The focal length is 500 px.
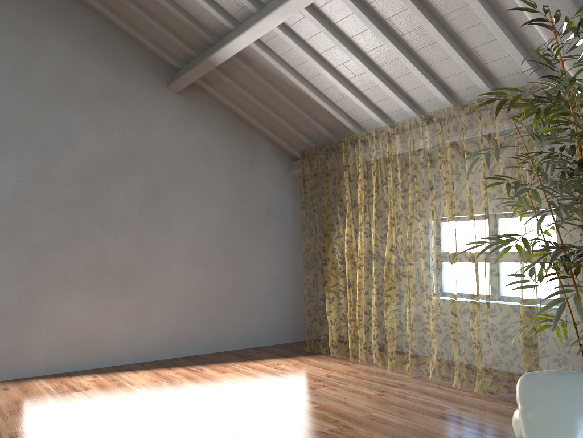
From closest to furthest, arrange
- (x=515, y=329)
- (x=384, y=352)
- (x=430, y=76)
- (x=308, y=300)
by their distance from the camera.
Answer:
(x=430, y=76) < (x=515, y=329) < (x=384, y=352) < (x=308, y=300)

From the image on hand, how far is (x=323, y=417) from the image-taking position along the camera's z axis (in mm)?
3711

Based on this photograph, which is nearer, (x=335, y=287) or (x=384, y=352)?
(x=384, y=352)

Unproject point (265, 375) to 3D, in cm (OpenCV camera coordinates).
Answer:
(-26, 156, 505)

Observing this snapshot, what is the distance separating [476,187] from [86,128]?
986 cm

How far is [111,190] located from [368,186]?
1111 centimetres

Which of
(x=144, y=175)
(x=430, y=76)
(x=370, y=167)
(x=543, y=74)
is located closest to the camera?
(x=543, y=74)

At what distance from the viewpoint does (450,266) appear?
1890 centimetres

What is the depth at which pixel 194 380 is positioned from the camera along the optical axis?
16.1 feet

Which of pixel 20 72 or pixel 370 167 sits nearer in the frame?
pixel 20 72

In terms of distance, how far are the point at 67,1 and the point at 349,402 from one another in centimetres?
506

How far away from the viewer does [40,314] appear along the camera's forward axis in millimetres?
5175

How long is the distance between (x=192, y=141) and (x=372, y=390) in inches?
144

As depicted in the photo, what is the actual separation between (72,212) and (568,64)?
476 centimetres

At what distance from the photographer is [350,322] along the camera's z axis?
23.8 m

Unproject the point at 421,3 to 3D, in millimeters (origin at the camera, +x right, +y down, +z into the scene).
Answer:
(1015, -1684, 3956)

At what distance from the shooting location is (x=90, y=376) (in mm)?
5083

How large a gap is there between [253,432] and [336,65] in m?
3.44

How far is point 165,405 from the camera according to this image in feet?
13.3

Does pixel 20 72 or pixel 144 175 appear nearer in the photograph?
pixel 20 72

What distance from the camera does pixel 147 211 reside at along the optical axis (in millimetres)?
5908

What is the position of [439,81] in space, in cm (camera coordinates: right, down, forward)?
(137, -127, 470)

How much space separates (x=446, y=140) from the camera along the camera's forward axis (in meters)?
12.9
